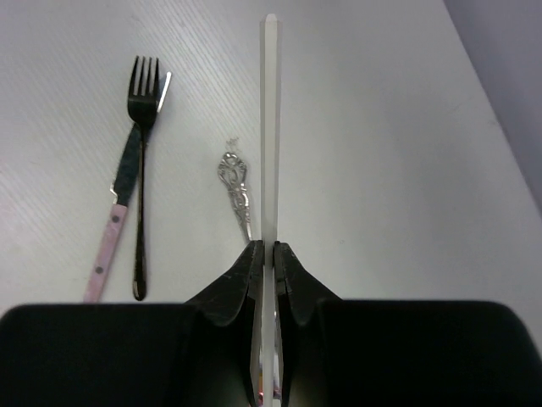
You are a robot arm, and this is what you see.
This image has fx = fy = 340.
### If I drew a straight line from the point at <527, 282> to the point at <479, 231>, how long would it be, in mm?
approx. 92 millimetres

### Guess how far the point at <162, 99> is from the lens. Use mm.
approx. 285 millimetres

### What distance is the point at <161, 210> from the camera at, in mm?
approx. 294 millimetres

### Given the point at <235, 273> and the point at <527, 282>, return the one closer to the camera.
the point at <235, 273>

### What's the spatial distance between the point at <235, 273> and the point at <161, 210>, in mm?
approx. 209 millimetres

